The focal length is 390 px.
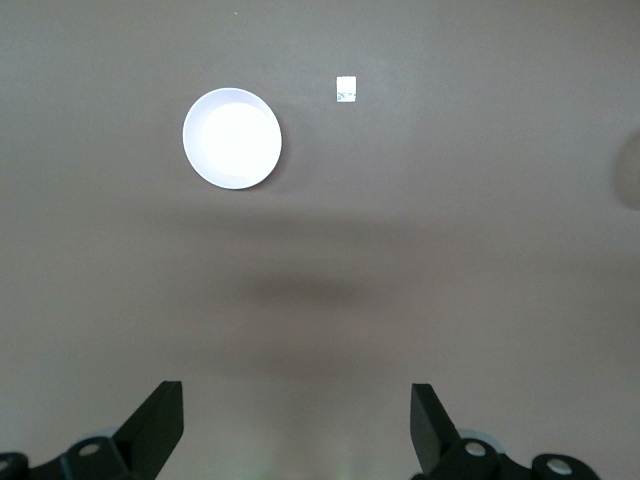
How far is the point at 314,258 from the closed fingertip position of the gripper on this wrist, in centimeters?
39.7

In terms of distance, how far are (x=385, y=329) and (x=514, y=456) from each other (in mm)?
330

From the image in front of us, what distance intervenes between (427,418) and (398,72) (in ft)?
1.516

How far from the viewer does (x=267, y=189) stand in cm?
53.2

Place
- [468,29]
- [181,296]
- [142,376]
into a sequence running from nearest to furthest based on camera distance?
[468,29]
[181,296]
[142,376]

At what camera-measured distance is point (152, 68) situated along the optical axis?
0.489 m

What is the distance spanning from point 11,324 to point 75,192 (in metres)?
0.242

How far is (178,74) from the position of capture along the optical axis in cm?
49.1

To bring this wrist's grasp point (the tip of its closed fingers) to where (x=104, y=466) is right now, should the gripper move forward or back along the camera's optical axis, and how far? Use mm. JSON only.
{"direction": "back", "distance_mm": 68}

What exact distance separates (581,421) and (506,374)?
0.530ft

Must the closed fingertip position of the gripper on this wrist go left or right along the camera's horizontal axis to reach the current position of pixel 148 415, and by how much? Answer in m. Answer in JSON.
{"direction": "left", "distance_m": 0.045}

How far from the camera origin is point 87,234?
546 millimetres

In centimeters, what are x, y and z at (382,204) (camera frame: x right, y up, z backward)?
(8.2, 5.5, -53.8)

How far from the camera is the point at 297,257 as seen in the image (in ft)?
1.832

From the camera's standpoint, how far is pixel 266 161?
1.698 feet

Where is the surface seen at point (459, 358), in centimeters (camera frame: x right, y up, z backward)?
(21.2, -17.8, -60.1)

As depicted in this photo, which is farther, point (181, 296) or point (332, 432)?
point (332, 432)

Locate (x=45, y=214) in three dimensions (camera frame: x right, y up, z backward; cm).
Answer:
(-38.9, 4.2, -53.8)

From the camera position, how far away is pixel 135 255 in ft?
1.823

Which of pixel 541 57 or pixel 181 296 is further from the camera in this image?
pixel 181 296

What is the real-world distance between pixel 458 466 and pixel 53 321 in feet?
2.173

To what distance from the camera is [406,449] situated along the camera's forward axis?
2.125 ft

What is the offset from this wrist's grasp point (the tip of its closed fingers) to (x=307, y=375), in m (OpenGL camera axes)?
(-0.014, -0.144, -0.445)

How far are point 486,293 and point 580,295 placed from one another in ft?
0.469

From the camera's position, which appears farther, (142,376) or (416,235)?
(142,376)

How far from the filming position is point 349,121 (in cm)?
50.7

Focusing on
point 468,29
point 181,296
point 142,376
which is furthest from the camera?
point 142,376
